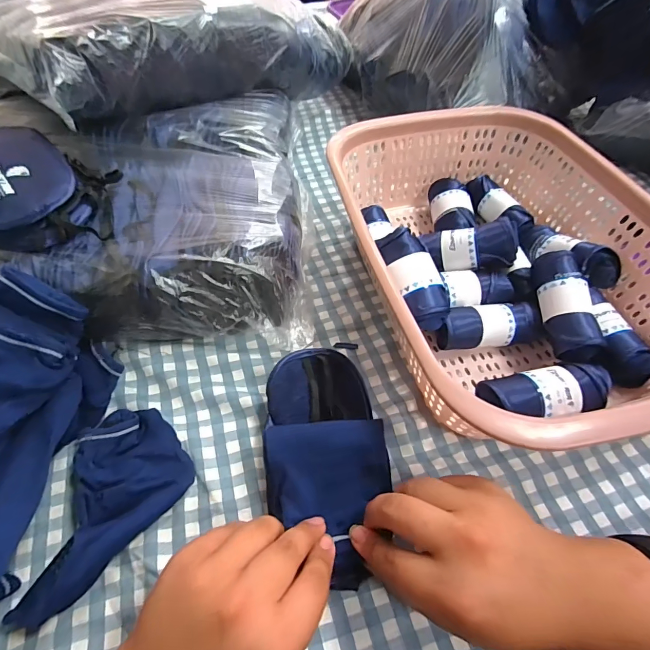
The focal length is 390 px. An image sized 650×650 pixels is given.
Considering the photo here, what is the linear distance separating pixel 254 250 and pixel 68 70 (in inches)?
9.18

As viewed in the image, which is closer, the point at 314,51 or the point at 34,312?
the point at 34,312

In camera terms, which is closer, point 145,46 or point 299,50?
point 145,46

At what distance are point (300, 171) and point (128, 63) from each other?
9.46 inches

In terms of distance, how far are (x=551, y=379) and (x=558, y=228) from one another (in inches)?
8.74

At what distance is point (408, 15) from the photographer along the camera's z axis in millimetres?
555

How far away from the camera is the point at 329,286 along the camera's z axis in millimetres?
433

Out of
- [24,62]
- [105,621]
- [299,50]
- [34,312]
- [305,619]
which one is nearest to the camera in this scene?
[305,619]

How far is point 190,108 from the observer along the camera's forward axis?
0.458 meters

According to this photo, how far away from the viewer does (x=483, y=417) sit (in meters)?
0.232

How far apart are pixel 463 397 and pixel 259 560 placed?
14.9 centimetres

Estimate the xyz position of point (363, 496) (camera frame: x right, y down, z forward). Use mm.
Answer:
(27, 119, 270)

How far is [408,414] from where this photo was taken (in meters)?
0.337

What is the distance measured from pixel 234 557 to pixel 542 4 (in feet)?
2.215

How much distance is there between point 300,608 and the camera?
19.9 cm

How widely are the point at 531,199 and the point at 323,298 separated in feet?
0.946

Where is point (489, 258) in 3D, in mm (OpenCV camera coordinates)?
(162, -65, 382)

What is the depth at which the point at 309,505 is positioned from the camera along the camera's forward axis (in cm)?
27.1

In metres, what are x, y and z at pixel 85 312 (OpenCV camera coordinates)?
(-0.199, -0.010, 0.323)

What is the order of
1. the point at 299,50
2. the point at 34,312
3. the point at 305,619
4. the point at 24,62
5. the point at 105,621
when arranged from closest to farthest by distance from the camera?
the point at 305,619 → the point at 105,621 → the point at 34,312 → the point at 24,62 → the point at 299,50

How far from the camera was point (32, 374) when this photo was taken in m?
0.298

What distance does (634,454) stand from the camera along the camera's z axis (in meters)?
0.327

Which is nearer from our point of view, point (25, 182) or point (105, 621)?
point (105, 621)
